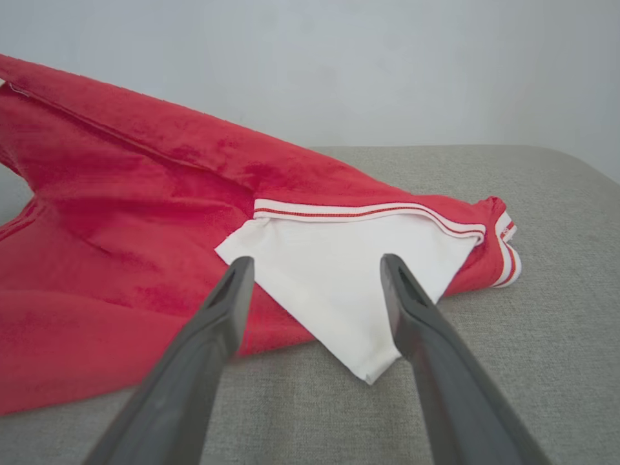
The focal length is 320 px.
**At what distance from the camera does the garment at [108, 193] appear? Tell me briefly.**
Approximately 25 centimeters.

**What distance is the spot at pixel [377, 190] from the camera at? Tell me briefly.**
About 23 centimeters.

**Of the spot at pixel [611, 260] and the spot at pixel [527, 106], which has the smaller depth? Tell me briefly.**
That's the spot at pixel [611, 260].

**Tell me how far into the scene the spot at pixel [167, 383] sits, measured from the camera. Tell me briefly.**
Estimated at 6 centimeters.

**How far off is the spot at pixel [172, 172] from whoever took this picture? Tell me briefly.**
Its depth is about 25 centimeters.

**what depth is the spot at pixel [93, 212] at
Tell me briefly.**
It's roughly 26 centimeters from the lens.

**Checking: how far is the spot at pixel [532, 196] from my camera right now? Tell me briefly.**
That's 30 centimeters.

